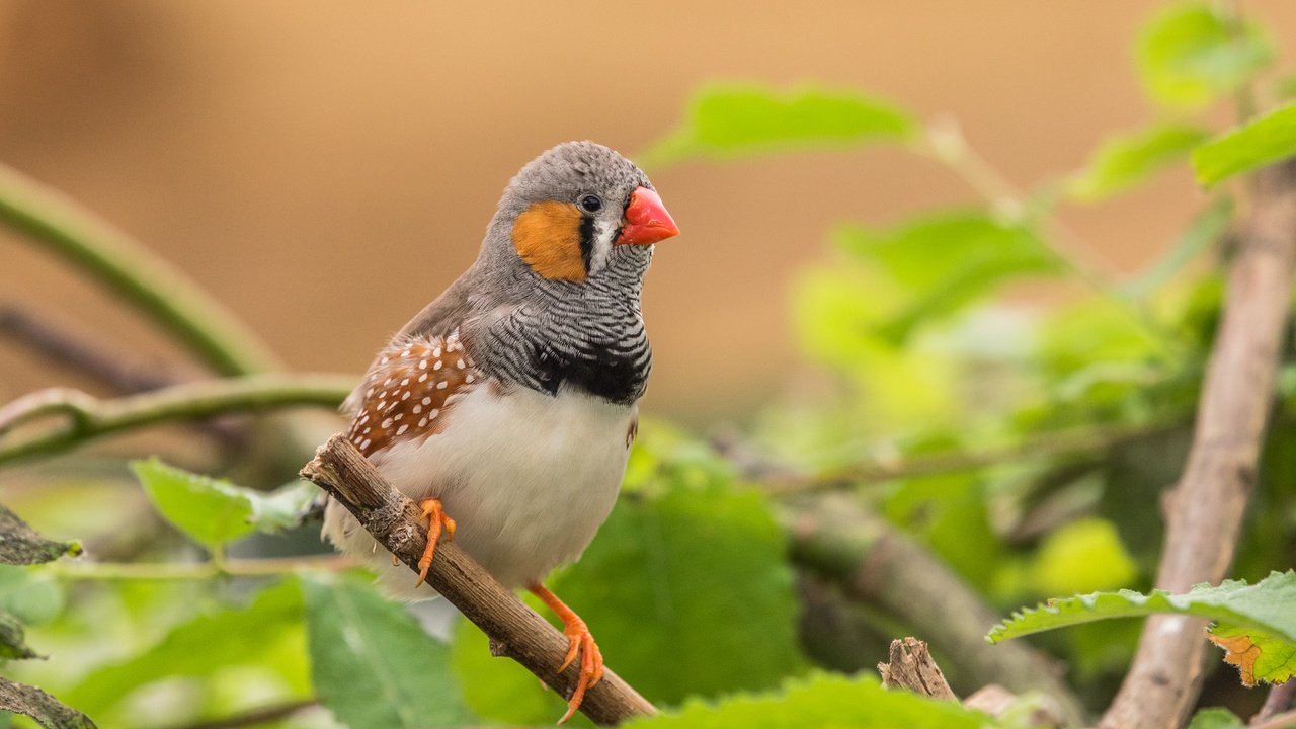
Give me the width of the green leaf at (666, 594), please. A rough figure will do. 4 centimeters wide.
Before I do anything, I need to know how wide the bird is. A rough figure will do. That'd be about 4 centimeters.
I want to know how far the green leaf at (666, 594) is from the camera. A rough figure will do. Looks like 38 centimeters.
